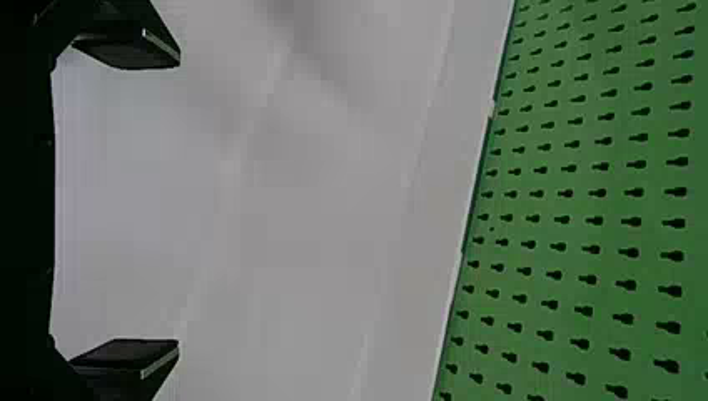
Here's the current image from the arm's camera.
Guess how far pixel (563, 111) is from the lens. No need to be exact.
About 58 centimeters.
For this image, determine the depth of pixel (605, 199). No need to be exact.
About 48 centimeters.
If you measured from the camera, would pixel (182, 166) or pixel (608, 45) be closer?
Pixel (182, 166).
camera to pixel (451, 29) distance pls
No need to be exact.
About 61 centimeters.
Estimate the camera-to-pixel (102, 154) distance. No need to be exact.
About 32 centimeters.
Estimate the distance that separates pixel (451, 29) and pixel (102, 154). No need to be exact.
About 55 centimeters.
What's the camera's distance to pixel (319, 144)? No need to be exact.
About 46 centimeters.
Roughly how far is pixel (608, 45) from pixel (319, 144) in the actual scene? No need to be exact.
About 49 centimeters.
